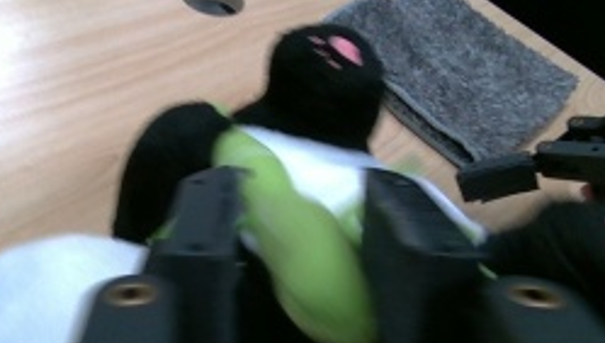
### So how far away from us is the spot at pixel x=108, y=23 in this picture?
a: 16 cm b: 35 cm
b

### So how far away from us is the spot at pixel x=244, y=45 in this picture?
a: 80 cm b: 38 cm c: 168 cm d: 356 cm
b

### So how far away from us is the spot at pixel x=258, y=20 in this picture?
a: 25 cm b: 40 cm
b

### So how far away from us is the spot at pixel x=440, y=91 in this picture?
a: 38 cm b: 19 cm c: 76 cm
a

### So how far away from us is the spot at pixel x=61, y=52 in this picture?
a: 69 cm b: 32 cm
b

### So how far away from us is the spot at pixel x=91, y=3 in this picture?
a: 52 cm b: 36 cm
b

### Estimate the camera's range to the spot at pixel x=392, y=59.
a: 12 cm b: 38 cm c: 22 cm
b

